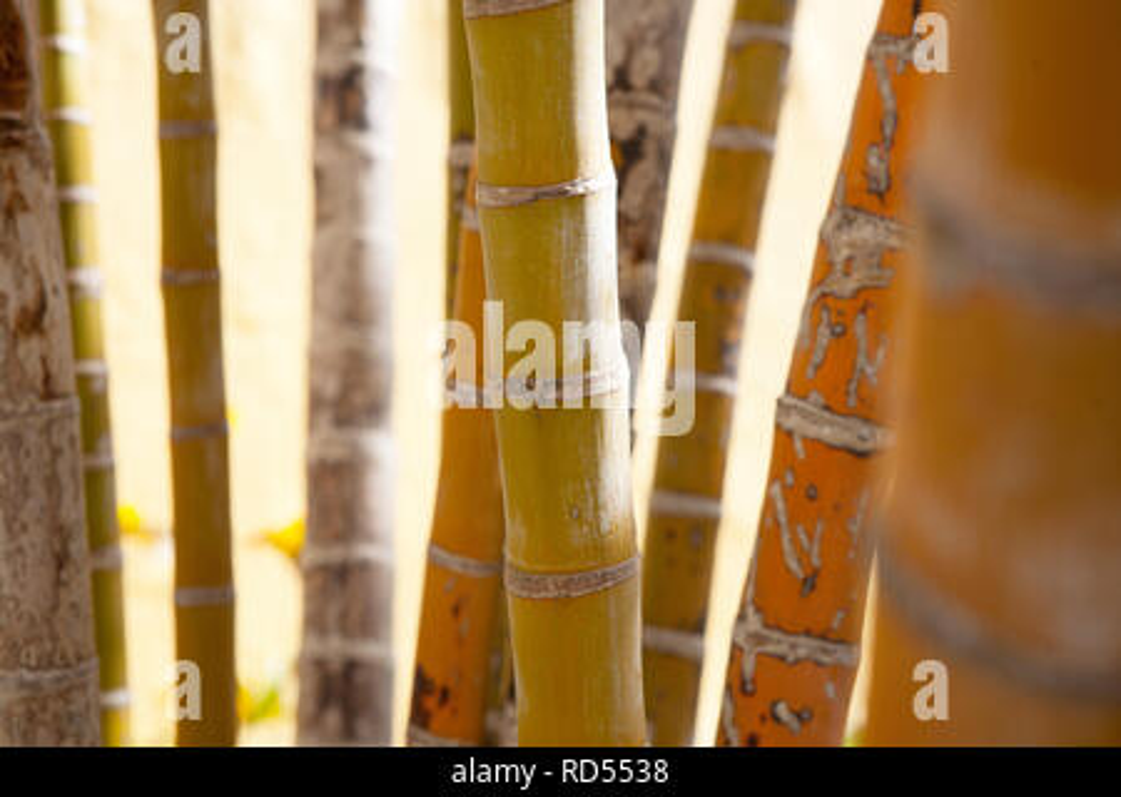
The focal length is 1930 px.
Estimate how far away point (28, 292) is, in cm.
106.5
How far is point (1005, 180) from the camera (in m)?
0.582
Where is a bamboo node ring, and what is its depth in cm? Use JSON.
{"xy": [541, 190], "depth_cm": 83.4}
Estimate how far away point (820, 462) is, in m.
1.026
